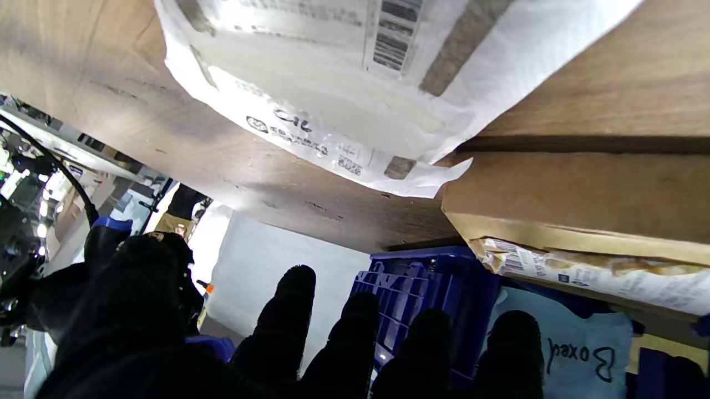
1. Is pixel (385,229) nearer to the point the photo was taken from than the box seen at (577,200)?
Nope.
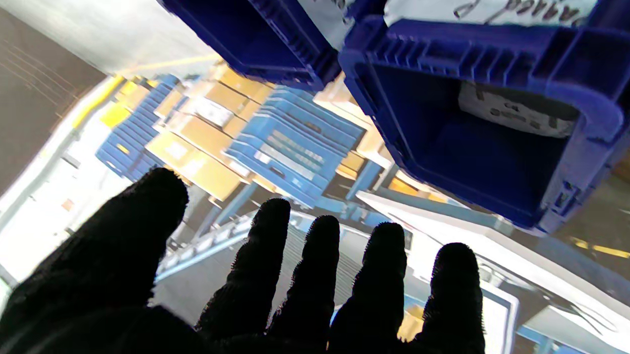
2. Is the grey bagged package seen at (517,111) nearer to the point the photo was taken from than pixel (248,54)?
Yep.
